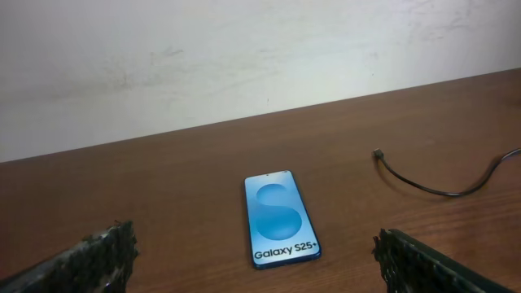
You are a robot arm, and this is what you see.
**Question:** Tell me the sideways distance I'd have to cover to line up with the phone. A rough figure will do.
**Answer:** 25 mm to the right

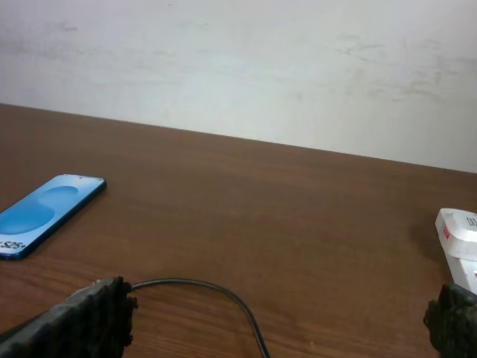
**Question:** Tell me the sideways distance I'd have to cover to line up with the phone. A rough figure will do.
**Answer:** 293 mm to the left

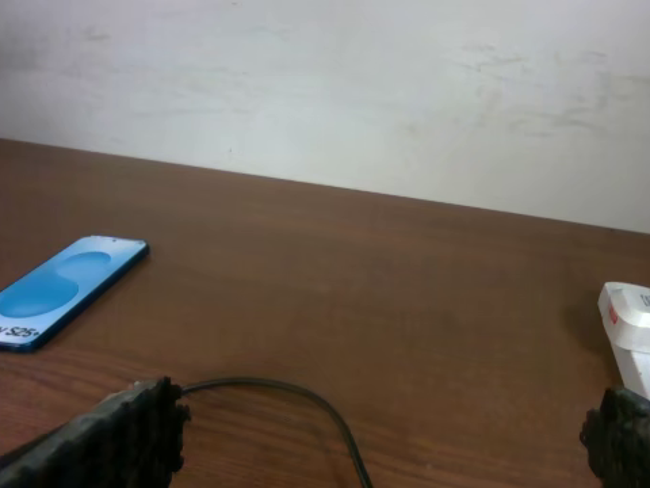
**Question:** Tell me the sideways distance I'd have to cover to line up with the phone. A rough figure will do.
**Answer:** 290 mm to the left

